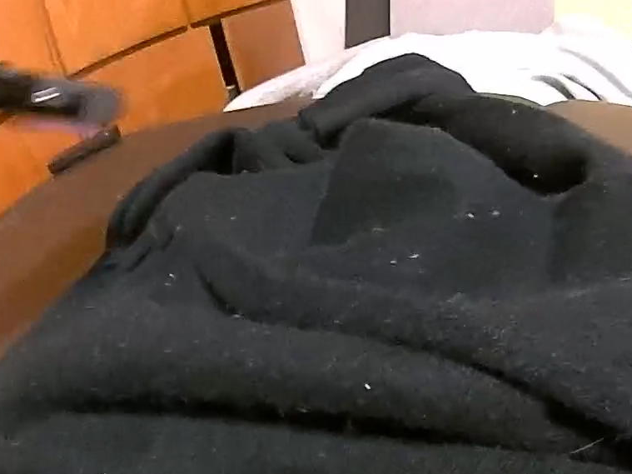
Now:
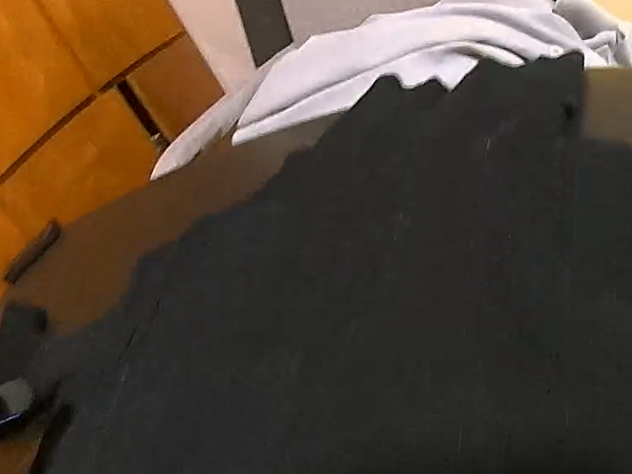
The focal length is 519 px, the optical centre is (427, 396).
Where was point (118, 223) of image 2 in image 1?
[177, 141]
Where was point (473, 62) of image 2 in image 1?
[556, 92]
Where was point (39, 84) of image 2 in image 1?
out of view
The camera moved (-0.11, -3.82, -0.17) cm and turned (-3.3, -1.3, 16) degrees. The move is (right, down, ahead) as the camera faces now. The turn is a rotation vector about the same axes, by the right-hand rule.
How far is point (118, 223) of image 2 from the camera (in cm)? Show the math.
Same point in image 1: (177, 141)
Lens distortion: too large to triangulate
Estimated depth ≈ 50.8 cm
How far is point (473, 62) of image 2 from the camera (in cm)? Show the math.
Same point in image 1: (556, 92)
Lens distortion: too large to triangulate
Estimated depth ≈ 59.8 cm
